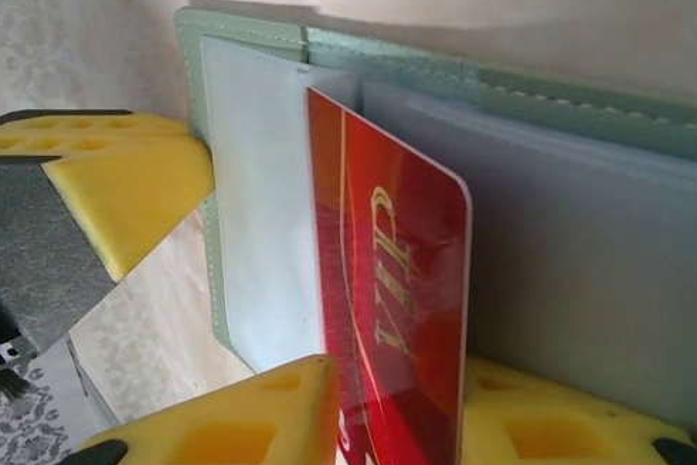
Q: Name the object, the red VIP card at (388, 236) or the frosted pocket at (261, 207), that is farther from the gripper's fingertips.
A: frosted pocket
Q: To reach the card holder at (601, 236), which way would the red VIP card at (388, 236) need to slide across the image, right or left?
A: right
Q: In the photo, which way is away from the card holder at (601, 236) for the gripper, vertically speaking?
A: down
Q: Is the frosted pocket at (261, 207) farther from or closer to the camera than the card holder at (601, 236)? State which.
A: farther
